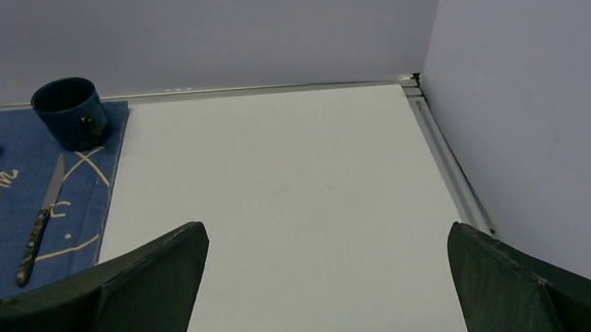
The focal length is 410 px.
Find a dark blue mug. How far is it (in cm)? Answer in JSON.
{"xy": [67, 104], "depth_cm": 63.5}
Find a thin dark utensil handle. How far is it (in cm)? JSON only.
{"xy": [26, 266], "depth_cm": 49.1}
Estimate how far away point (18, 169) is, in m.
0.60
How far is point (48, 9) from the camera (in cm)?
61.8
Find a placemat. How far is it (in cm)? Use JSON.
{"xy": [69, 251], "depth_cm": 51.1}
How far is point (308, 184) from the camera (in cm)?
59.8
